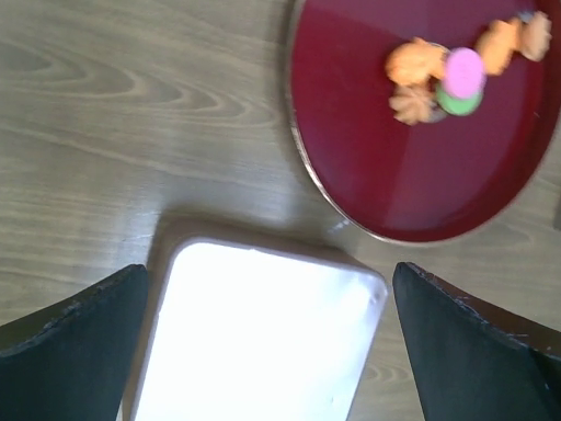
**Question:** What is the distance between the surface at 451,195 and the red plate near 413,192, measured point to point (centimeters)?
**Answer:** The actual distance between the surface at 451,195 and the red plate near 413,192 is close to 4.7 centimeters.

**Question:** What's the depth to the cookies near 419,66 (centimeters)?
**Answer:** From the viewpoint of this photo, the cookies near 419,66 is 36.5 centimeters away.

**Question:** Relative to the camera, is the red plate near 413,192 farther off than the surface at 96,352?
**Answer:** yes

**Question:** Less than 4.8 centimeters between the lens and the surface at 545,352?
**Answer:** no

